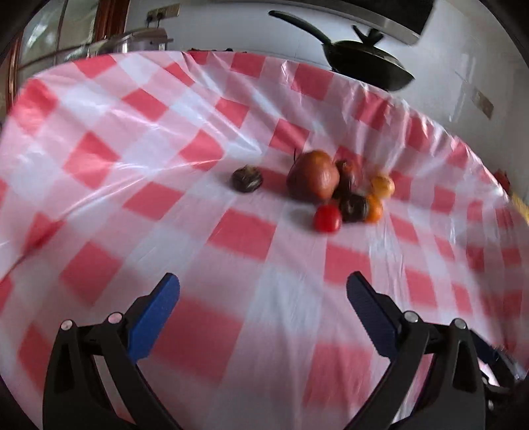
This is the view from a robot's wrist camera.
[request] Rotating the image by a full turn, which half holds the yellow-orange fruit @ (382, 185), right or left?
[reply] Right.
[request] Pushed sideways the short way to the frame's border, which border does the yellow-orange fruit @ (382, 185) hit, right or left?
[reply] Right.
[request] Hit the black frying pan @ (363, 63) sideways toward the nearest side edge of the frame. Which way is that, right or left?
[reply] Right.
